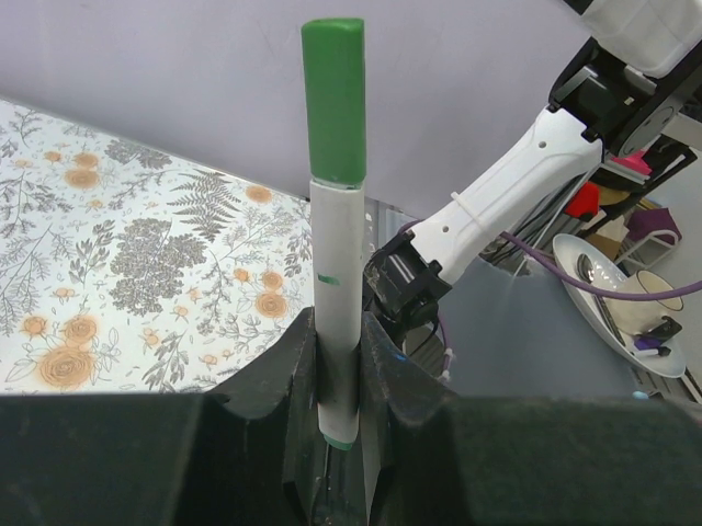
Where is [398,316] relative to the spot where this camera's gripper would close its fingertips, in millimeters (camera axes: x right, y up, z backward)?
(61, -34, -308)

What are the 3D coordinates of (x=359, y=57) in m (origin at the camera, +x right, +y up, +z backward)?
(0.003, 0.039, -0.080)

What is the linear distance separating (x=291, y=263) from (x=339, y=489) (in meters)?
0.291

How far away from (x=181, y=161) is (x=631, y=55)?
0.573 meters

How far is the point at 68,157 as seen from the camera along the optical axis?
1.890 ft

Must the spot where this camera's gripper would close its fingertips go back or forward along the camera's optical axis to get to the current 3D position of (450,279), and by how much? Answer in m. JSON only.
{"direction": "forward", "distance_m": 0.297}

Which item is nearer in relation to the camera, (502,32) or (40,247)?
(40,247)

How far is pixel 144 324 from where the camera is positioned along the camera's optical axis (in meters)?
0.450

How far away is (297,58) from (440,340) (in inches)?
17.28

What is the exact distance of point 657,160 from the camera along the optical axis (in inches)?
55.73

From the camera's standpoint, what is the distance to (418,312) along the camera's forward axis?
449 millimetres

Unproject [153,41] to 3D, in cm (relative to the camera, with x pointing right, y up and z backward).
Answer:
(-26.4, 31.5, -59.3)

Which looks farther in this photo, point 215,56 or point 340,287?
point 215,56

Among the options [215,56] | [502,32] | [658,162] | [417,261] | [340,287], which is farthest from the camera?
[658,162]

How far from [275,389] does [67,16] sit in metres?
0.716

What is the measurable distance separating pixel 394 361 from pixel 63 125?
70.5cm

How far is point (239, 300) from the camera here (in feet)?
1.687

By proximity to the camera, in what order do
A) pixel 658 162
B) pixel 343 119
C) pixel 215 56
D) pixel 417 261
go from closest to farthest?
pixel 343 119 → pixel 417 261 → pixel 215 56 → pixel 658 162

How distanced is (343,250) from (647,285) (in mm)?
802

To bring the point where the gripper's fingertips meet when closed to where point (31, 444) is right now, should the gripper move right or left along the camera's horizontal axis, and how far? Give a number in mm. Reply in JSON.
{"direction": "left", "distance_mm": 22}

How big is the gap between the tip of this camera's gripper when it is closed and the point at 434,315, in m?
0.337

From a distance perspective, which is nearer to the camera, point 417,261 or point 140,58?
point 417,261

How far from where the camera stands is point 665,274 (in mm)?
2294

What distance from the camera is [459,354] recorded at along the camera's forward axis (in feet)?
1.918

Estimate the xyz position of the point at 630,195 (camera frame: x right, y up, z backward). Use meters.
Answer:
(1.115, 0.277, -1.649)

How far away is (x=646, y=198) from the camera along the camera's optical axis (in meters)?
2.516

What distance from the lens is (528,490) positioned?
0.030m
